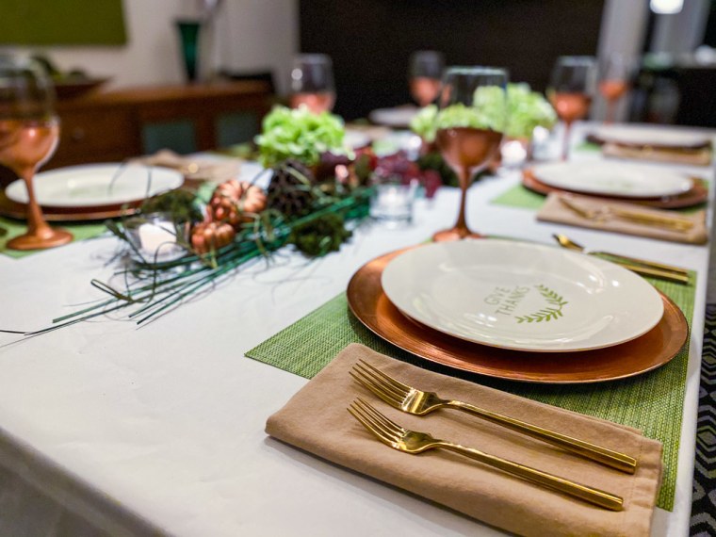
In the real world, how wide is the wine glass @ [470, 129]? 79 millimetres, roughly.
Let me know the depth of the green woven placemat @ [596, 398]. The camera is 660 millimetres from the green woven placemat @ [596, 398].
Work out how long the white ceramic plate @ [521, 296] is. Around 271 millimetres, longest side.
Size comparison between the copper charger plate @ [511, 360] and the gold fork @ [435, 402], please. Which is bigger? The copper charger plate is bigger in reality.
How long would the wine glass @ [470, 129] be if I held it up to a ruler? I'd put the wine glass @ [470, 129] at 205 millimetres.
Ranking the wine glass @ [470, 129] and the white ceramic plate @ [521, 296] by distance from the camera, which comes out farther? I think the wine glass.
